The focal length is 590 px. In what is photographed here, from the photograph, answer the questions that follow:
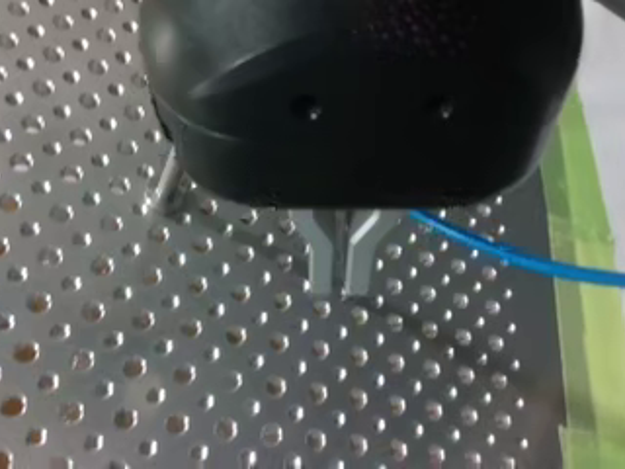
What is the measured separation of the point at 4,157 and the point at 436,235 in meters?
0.214

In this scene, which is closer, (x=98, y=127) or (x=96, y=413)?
(x=96, y=413)

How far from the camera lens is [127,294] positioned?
245 millimetres

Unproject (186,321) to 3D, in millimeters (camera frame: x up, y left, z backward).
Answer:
(-37, 54, -250)

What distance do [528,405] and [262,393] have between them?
0.143 meters

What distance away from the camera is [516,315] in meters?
0.325

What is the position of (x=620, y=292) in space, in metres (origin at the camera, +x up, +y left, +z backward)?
(-0.035, -0.186, -0.366)

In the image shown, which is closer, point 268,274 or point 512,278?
point 268,274

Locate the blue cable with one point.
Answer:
[559,270]

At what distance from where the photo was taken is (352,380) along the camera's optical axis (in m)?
0.271

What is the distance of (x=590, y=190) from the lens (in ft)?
1.291

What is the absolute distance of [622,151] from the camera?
1.392 feet

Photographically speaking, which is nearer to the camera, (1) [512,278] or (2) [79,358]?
(2) [79,358]

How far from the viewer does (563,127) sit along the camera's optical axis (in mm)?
409

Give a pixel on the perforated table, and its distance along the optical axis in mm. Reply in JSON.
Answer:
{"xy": [71, 323], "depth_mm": 231}

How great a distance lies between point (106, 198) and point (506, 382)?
0.707ft

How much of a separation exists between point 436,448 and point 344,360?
0.192 ft

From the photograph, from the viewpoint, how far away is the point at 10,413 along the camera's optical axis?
0.211 metres

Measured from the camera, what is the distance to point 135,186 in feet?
0.872
